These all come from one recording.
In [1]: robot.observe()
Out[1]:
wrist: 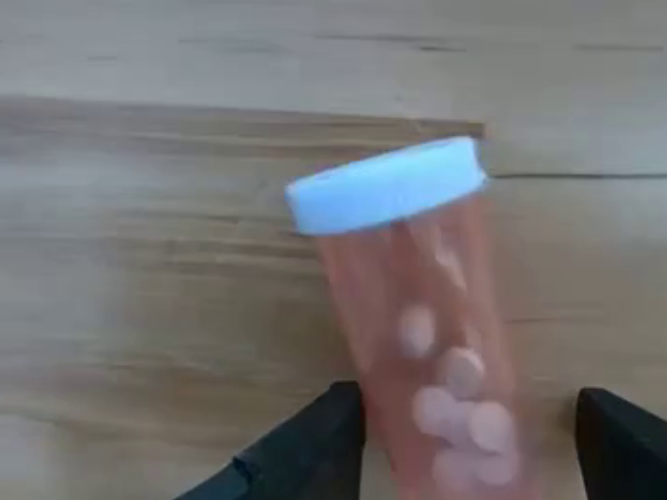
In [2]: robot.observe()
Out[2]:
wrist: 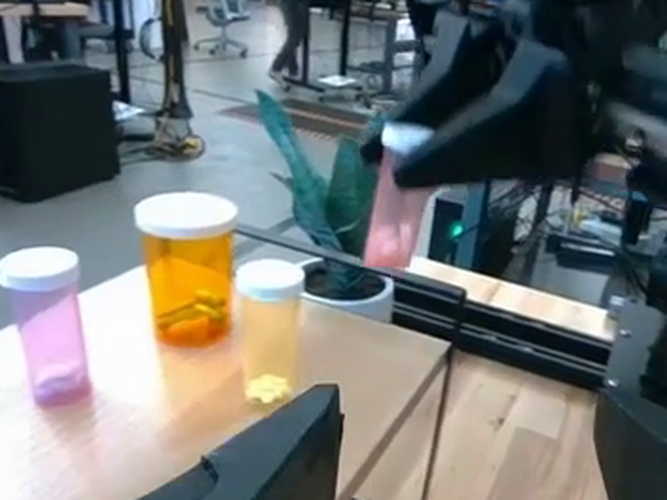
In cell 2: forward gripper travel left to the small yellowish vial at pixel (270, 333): 146 millimeters
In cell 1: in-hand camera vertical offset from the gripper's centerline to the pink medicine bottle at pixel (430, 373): Up 10 millimeters
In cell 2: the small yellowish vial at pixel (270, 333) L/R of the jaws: Left
